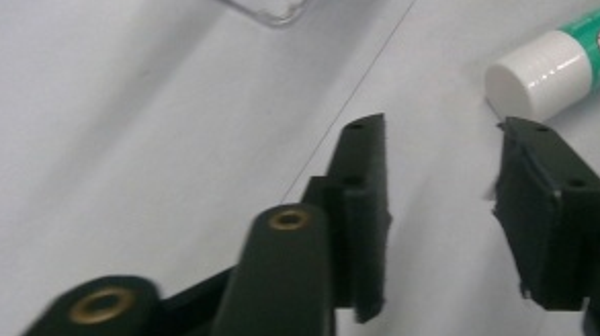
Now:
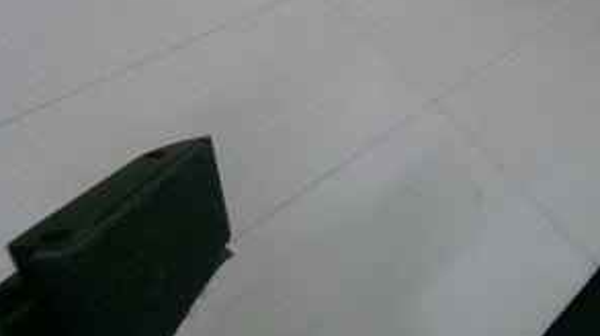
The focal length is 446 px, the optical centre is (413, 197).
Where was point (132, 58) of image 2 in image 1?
out of view
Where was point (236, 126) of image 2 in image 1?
out of view
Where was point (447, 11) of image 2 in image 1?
[401, 322]
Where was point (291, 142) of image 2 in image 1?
out of view
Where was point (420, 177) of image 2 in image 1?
out of view
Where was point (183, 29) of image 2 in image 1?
out of view
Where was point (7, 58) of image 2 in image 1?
out of view
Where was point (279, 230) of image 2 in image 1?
out of view
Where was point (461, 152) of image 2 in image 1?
out of view
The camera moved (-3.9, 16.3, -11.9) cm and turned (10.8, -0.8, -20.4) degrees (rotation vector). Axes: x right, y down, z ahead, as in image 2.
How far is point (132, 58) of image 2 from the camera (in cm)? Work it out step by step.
Same point in image 1: out of view, so can't triangulate
Depth ≈ 19.4 cm
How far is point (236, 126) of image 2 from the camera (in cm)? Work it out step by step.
Same point in image 1: out of view, so can't triangulate
Depth ≈ 19.1 cm
